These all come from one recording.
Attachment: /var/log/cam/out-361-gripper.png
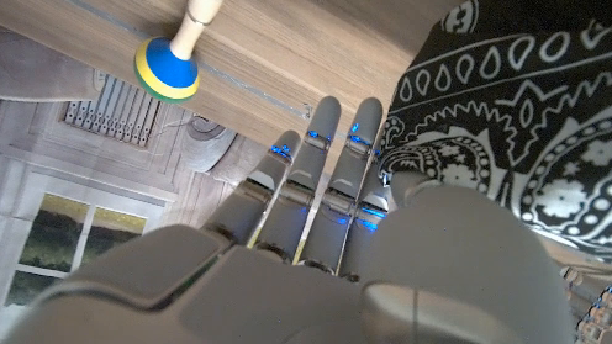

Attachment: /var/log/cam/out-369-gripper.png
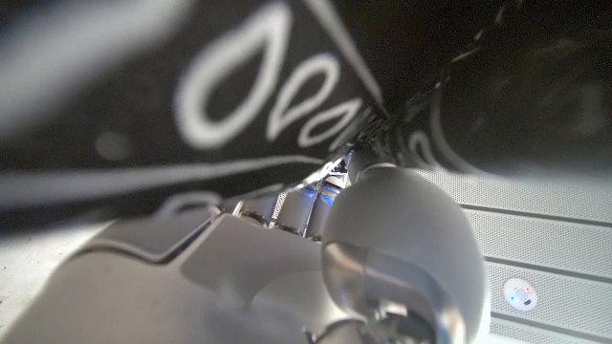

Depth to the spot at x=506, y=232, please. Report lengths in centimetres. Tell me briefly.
I'd estimate 91.1 cm.
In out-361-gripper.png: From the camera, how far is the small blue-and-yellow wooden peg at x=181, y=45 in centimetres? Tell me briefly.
It's 25.8 cm away.
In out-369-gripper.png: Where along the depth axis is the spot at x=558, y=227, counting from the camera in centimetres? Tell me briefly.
About 89.8 cm from the camera.
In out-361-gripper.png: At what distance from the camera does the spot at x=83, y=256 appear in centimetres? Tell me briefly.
Somewhere near 56.2 cm.
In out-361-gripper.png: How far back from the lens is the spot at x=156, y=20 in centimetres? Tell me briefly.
29.4 cm from the camera.
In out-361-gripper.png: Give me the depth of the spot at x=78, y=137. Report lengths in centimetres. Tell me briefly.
Somewhere near 57.7 cm.
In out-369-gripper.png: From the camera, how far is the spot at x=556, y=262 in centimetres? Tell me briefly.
87.3 cm.
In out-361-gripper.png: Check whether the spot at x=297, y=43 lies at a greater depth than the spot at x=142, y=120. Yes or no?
No
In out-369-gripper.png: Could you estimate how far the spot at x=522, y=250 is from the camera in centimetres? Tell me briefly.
89.7 cm, roughly.
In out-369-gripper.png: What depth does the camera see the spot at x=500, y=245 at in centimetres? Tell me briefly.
90.7 cm or so.
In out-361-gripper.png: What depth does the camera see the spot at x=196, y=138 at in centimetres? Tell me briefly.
That's 60.8 cm.
